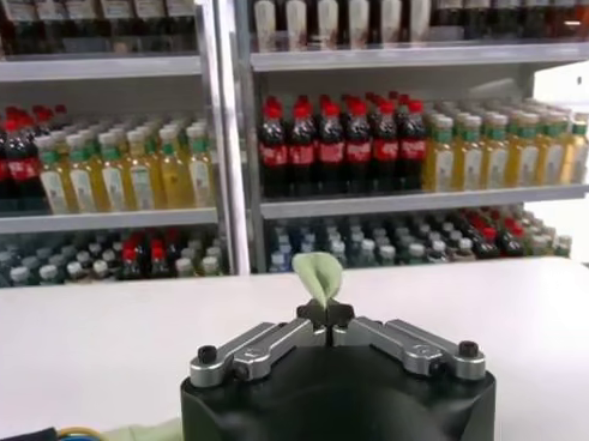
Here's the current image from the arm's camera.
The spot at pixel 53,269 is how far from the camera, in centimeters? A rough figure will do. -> 108 cm
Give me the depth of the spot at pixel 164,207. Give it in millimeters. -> 1039 mm
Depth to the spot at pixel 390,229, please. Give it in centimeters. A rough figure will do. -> 121 cm
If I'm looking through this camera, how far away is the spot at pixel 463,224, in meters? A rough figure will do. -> 1.16 m
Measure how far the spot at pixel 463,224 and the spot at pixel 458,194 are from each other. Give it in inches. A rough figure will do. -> 8 in
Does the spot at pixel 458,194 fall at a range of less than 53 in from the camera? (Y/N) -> Y
